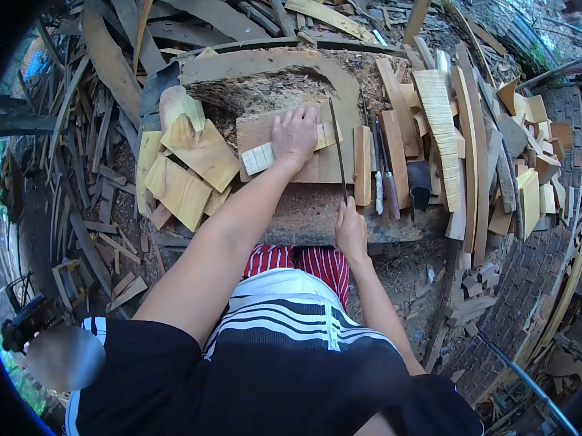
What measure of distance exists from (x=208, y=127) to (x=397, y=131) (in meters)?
0.516

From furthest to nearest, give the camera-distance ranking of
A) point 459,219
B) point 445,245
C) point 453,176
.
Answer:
point 445,245, point 459,219, point 453,176

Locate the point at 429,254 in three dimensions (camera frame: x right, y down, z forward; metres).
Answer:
(0.957, 0.261, 1.327)

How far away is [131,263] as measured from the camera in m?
1.236

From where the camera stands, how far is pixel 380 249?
133.2 centimetres

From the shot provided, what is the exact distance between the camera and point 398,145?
0.551 m

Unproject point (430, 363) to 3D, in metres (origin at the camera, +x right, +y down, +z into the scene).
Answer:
(1.245, 1.368, 1.436)

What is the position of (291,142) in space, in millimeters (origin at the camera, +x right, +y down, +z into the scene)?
(-1, -141, 402)

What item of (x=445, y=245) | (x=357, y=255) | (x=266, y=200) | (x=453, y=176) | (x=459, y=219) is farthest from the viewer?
(x=445, y=245)

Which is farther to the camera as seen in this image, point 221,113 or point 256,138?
point 221,113

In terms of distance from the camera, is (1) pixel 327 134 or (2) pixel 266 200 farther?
(1) pixel 327 134

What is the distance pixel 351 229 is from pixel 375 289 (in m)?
0.126

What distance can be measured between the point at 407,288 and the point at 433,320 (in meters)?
0.503

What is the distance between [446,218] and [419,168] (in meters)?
0.241

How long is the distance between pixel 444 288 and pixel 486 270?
0.517 m

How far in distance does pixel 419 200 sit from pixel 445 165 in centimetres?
14.1

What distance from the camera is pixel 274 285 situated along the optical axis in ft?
1.260

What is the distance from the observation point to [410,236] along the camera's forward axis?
2.188ft

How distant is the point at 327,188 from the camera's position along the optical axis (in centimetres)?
63.8

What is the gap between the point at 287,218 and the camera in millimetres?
649

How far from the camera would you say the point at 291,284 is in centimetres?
38.9

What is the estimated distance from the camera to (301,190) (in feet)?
2.090

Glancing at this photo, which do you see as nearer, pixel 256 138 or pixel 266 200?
pixel 266 200
